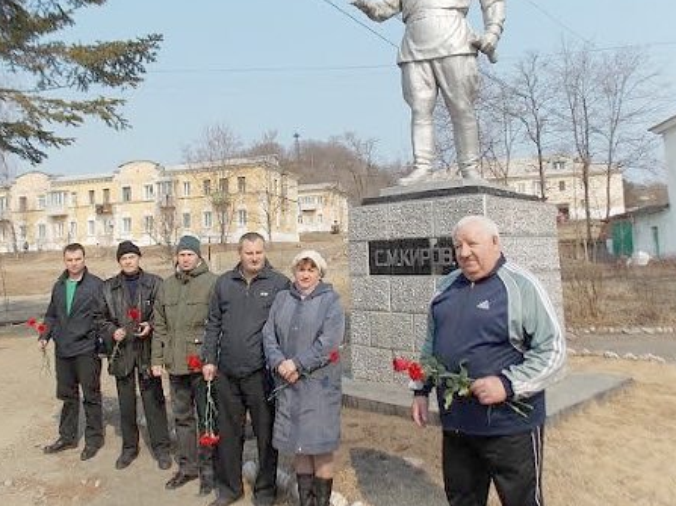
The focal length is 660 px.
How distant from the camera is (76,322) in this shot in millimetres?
5248

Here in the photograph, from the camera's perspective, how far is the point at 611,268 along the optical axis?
466 inches

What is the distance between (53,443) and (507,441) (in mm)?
4365

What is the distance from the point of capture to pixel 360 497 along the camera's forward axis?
156 inches

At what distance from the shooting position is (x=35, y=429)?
20.2ft

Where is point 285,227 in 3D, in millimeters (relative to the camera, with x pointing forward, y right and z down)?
(54667, -4449, -2163)

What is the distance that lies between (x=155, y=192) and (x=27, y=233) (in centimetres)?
1602

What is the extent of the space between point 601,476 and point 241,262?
252cm

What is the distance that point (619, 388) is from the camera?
597 centimetres

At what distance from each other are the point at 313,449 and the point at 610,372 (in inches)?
171

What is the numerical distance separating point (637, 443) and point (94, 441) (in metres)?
4.06

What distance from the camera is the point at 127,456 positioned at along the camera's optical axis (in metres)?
5.01

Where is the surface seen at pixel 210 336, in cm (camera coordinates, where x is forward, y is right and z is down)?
(414, -80, 52)

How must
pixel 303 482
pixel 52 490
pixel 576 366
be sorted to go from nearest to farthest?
pixel 303 482 → pixel 52 490 → pixel 576 366

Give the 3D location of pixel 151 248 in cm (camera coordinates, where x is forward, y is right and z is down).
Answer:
(4802, -1381, -34)

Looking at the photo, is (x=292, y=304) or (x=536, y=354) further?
(x=292, y=304)

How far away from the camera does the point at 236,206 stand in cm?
5069

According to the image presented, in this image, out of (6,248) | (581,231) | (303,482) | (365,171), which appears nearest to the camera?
(303,482)

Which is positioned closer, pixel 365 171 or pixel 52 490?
pixel 52 490

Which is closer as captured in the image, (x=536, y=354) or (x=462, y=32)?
(x=536, y=354)

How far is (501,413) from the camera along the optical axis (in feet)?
8.62

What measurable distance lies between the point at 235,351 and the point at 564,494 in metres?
2.04

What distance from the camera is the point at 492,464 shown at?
2681 millimetres
